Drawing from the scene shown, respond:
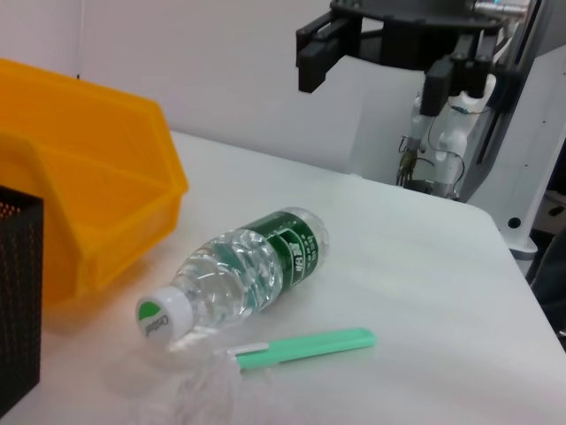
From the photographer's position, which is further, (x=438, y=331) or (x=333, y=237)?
(x=333, y=237)

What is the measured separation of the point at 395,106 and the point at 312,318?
88.19 inches

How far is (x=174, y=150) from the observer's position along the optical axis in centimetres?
42.9

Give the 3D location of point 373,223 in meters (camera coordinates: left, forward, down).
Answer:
(-0.109, 0.607, 0.010)

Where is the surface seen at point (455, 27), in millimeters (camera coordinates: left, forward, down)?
(-102, 311, -107)

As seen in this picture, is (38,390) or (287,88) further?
(287,88)

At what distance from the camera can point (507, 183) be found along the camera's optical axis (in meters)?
1.931

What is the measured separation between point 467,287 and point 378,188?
9.44 inches

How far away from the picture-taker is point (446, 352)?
0.404m

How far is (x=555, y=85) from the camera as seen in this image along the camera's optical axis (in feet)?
5.941

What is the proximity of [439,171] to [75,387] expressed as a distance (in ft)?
5.392

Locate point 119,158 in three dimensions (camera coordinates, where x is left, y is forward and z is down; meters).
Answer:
(0.126, 0.433, -0.045)

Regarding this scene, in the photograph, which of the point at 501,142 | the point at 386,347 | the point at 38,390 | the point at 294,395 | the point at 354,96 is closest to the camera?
the point at 38,390

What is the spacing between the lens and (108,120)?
0.425m

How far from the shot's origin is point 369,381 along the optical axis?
35.6 centimetres

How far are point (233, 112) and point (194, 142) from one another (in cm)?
7.3

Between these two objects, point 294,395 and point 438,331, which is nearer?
point 294,395

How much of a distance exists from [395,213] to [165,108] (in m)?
0.363

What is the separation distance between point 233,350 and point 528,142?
181.5cm

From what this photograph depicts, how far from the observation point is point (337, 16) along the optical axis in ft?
1.119

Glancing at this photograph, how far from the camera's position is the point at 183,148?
0.713 meters

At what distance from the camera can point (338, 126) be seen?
0.759 meters

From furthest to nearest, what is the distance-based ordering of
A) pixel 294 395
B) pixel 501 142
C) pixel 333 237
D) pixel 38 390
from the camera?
1. pixel 501 142
2. pixel 333 237
3. pixel 294 395
4. pixel 38 390
